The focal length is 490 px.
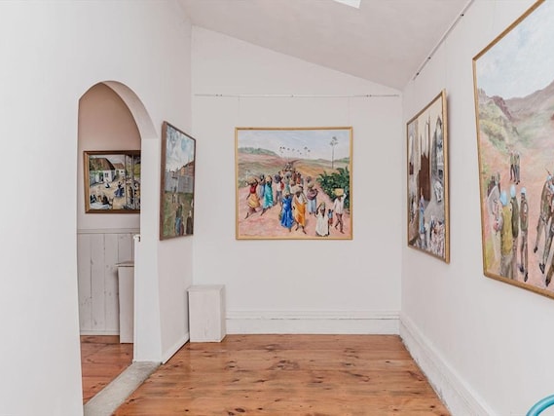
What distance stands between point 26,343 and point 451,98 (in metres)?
2.75

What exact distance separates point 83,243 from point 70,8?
297 centimetres

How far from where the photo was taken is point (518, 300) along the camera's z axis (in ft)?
7.15

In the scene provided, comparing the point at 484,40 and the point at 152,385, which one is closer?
the point at 484,40

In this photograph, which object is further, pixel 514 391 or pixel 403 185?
pixel 403 185

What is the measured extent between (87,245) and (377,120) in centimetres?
322

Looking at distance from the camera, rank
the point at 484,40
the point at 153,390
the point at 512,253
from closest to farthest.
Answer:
the point at 512,253, the point at 484,40, the point at 153,390

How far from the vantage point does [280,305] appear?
5080 mm

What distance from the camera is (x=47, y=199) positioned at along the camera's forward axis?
2.26 meters

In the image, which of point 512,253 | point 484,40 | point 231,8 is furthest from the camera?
point 231,8

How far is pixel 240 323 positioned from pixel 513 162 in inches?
138

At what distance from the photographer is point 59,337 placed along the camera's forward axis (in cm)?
235

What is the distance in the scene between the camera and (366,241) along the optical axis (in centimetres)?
506

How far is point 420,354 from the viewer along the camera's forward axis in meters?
3.94

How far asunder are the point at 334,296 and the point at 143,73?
2879mm

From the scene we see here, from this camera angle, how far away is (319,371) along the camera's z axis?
12.6ft

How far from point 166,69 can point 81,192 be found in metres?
1.63

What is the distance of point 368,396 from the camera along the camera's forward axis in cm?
334

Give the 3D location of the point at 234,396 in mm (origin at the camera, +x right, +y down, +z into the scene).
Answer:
(-293, 1284, 3349)

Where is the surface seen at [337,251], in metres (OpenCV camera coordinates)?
(0.62, 0.45, 5.07)

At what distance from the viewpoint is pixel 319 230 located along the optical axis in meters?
5.06

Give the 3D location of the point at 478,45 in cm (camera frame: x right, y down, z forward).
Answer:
(109, -88, 267)

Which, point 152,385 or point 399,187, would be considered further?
point 399,187
